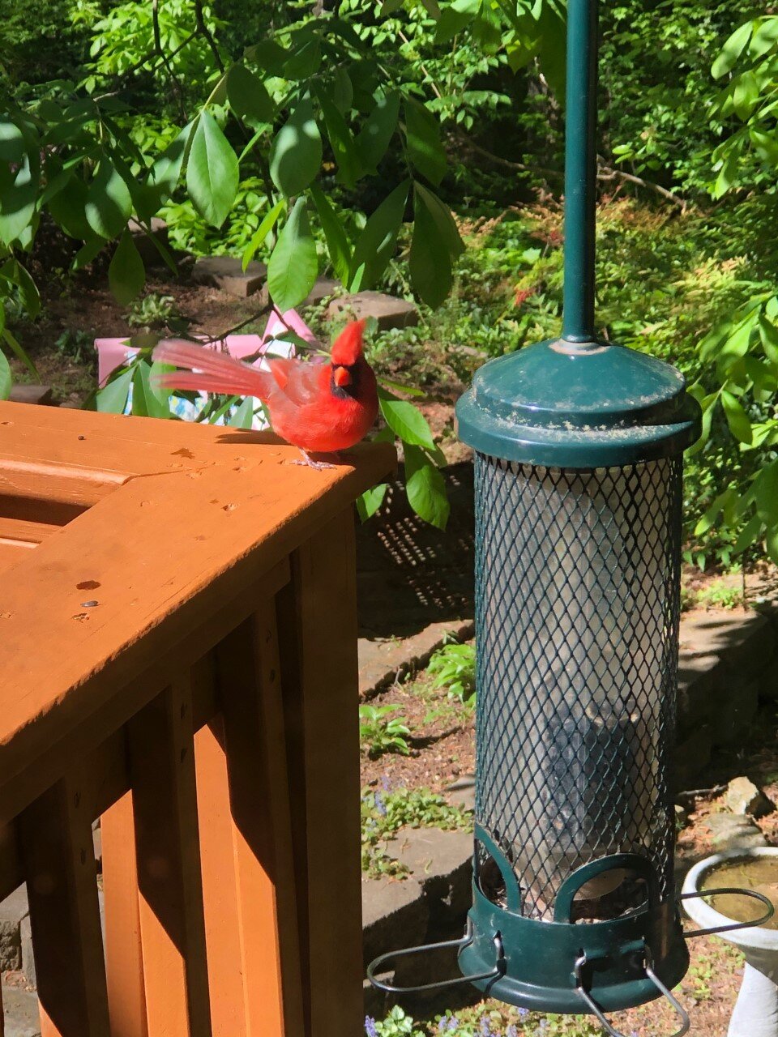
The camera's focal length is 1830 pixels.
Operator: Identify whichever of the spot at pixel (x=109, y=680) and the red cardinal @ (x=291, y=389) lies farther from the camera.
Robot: red cardinal @ (x=291, y=389)
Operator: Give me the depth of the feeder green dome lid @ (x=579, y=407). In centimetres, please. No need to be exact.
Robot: 125
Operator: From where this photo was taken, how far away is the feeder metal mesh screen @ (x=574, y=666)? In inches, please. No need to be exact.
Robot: 54
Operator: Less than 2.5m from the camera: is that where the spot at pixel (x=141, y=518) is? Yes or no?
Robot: Yes
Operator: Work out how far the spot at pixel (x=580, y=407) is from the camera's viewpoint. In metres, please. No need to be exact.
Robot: 1.25
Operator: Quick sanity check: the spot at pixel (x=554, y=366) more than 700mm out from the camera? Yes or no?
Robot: Yes
